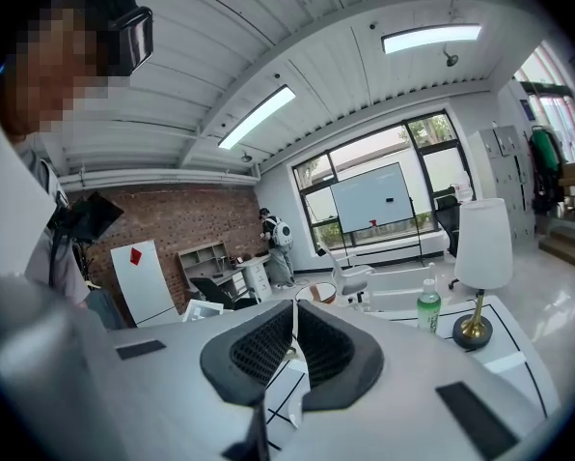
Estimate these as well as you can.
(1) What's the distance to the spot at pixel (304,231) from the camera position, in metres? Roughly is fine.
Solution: approx. 3.4m
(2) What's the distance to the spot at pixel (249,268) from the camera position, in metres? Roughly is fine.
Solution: approx. 2.6m
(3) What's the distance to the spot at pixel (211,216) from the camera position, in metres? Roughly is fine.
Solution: approx. 2.8m
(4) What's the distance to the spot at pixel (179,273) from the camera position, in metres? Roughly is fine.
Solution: approx. 2.1m
